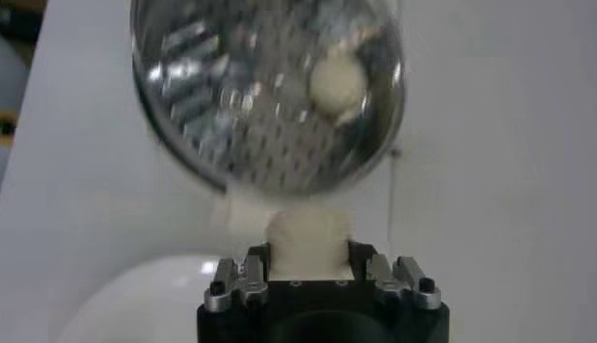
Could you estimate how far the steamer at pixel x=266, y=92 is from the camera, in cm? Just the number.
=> 38.2
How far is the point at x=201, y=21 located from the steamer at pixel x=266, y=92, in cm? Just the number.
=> 10.7
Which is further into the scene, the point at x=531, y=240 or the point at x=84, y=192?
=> point at x=531, y=240
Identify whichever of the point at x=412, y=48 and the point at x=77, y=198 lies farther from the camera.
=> point at x=412, y=48
